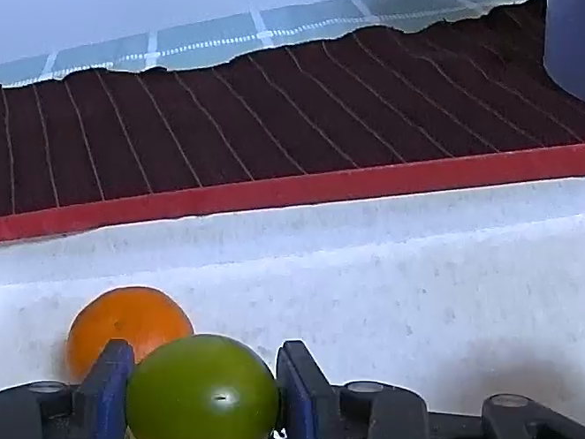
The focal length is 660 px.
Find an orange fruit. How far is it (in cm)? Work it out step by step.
Location: (128, 321)
Endpoints: (66, 342), (181, 309)
Span in the image = sqrt((181 - 66)**2 + (342 - 309)**2) = 120 px
True span ~ 4.0 cm
Distance = focal length * true span / span in the image = 660 * 4.0 / 120 = 22.0 cm
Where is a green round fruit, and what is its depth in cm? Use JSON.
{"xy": [203, 403], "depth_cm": 12.7}
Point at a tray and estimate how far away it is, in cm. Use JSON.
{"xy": [389, 264], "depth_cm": 25.8}
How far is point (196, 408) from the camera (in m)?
0.127
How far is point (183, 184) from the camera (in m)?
0.345
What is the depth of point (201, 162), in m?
0.359
